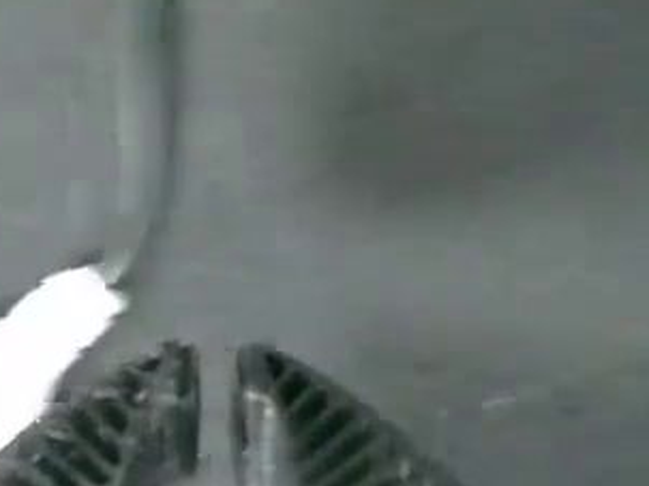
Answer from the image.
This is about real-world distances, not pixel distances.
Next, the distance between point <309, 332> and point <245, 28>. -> My estimate is 1.9 inches.
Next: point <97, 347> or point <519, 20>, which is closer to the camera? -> Should be point <519, 20>.
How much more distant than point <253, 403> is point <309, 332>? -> 1.2 inches, approximately.
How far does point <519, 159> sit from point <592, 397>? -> Looks like 1.6 inches.
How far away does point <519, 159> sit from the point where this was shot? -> Roughly 5.5 inches from the viewpoint.
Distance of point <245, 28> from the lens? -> 5.3 inches or so.
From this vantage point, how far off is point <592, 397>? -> About 6.1 inches from the camera.
